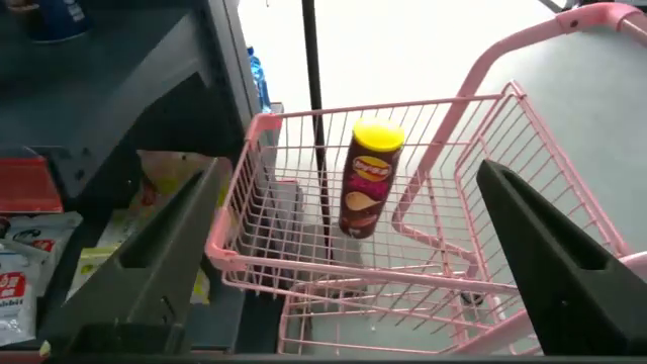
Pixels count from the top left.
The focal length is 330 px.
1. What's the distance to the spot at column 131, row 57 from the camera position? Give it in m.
0.327 meters
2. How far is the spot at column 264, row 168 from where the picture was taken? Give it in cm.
64.8 centimeters
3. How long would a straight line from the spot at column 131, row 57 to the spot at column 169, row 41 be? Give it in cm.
5.6 centimeters
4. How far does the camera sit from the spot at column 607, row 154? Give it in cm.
160.4 centimeters
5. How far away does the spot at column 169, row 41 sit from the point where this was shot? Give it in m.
0.368 meters
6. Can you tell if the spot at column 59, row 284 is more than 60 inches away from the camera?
no
